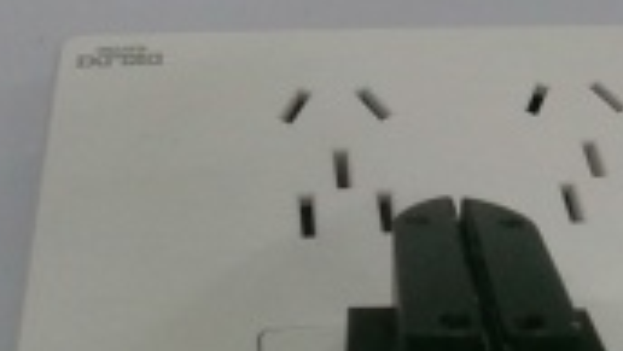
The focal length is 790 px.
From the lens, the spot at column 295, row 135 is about 13.4 cm away.
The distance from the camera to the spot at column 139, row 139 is 13.3 cm.
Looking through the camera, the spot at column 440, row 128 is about 13.6 cm away.
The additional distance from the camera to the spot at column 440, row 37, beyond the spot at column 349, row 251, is 2.9 cm.
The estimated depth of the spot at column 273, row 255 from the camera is 12.0 cm.
